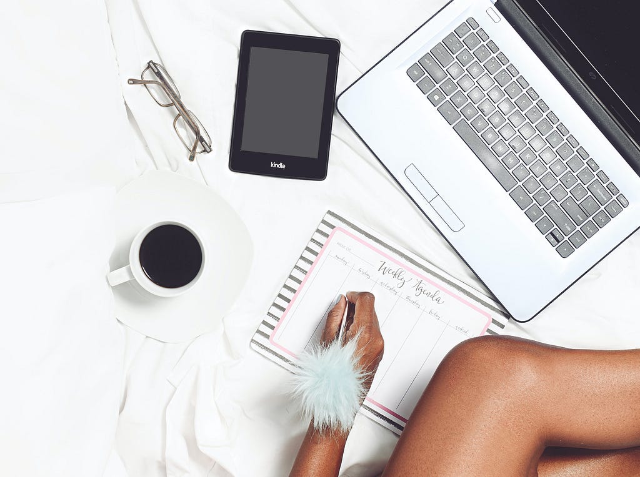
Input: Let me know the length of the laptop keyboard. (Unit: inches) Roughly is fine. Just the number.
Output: 11
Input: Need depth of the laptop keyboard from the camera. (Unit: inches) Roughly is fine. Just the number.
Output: 33
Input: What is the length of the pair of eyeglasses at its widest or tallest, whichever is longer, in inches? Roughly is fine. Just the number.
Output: 5
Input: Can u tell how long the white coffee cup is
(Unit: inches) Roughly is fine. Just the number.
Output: 4
